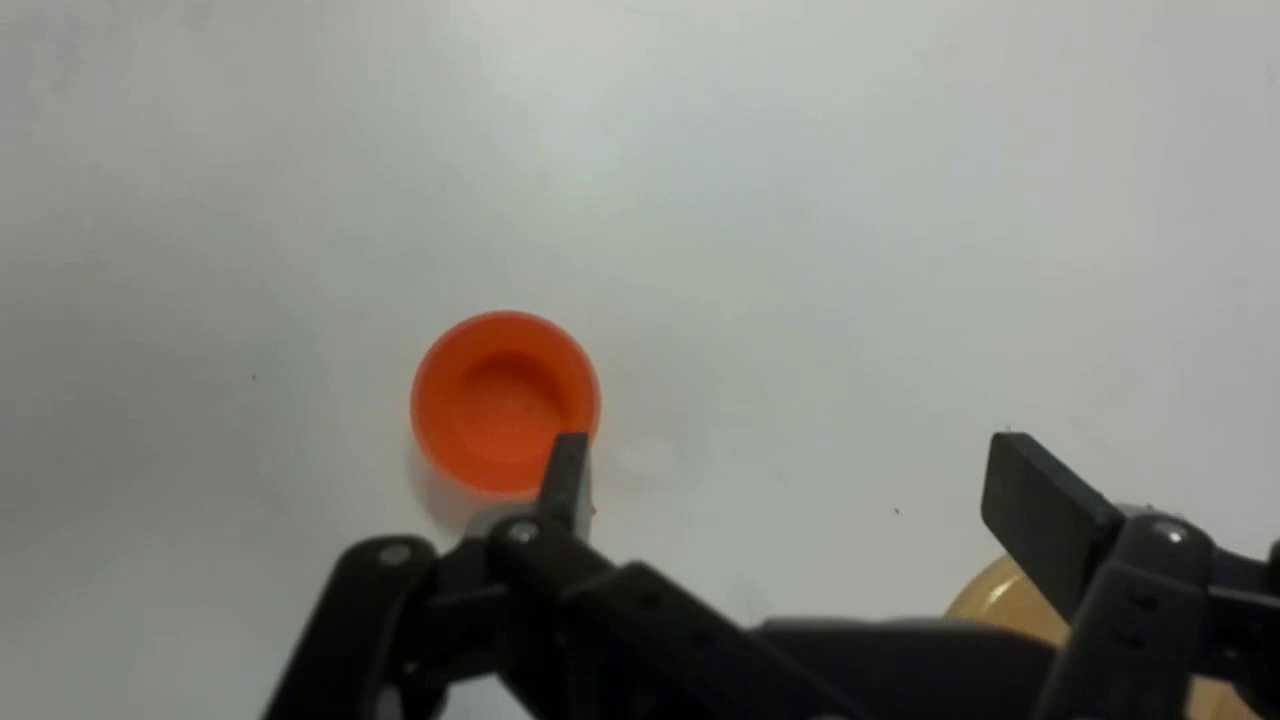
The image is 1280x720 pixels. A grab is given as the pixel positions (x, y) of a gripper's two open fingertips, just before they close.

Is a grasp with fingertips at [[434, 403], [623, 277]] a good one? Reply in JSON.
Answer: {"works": false, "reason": "finger_hits_object"}

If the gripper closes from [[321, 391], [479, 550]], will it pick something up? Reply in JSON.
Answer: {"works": false, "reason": "misses"}

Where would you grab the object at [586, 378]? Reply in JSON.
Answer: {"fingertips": [[432, 308], [569, 476]]}

